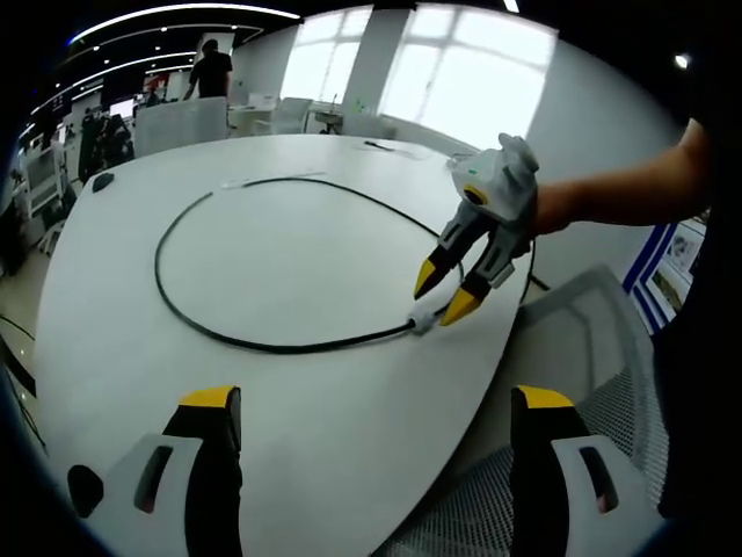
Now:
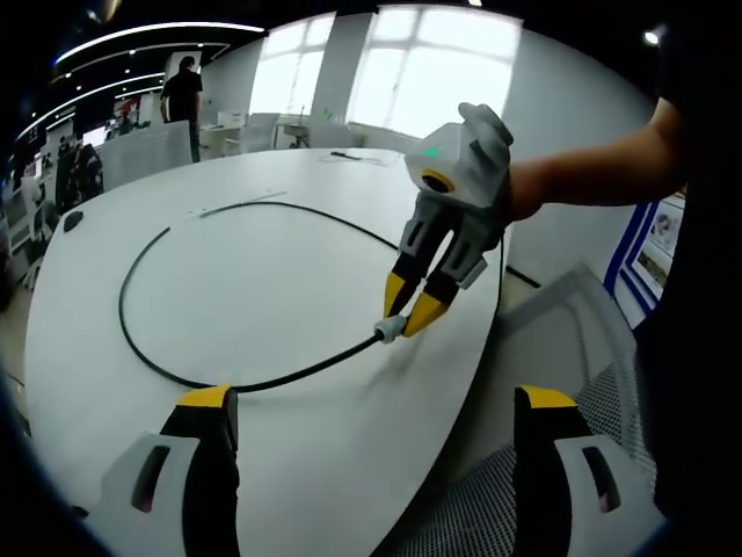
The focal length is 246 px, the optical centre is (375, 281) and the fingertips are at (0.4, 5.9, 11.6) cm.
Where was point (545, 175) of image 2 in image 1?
[574, 195]
